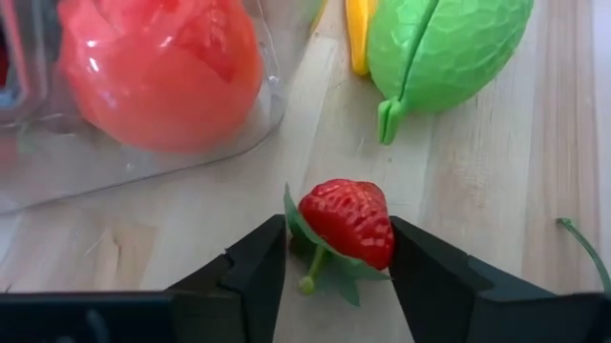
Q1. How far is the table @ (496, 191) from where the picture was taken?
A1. roughly 12.5 centimetres

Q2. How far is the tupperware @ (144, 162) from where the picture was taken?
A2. roughly 11.0 centimetres

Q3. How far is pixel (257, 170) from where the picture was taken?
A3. roughly 11.5 centimetres

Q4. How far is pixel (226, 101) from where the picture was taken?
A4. roughly 8.6 centimetres

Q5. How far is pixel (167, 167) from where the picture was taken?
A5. roughly 11.1 centimetres

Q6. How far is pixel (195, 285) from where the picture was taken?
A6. roughly 6.0 centimetres

